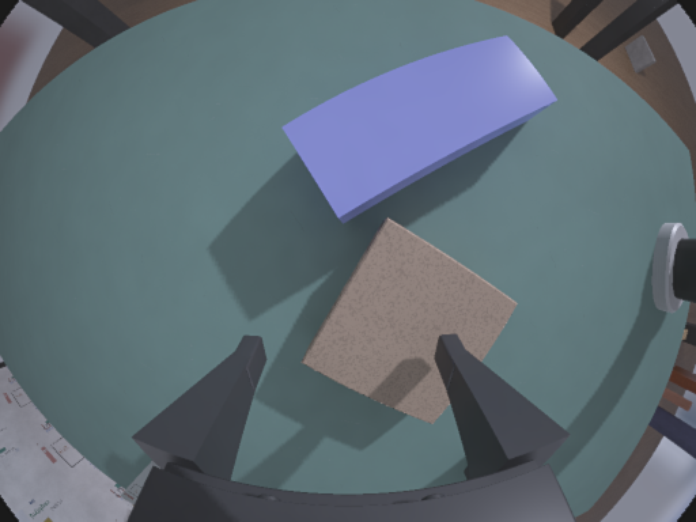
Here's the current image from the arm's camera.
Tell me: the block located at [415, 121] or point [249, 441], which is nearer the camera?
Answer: The block located at [415, 121] is closest.
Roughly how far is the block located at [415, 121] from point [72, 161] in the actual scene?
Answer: roughly 11.6 inches
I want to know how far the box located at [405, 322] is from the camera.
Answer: It's 4.3 inches away.
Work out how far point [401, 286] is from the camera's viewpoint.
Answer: Point [401, 286] sits about 4.2 inches away.
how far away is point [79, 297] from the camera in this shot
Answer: Depth: 5.6 inches.
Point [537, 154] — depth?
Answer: I'd say 4.8 inches.
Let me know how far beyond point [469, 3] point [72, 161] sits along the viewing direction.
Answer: Around 0.8 inches, I think.
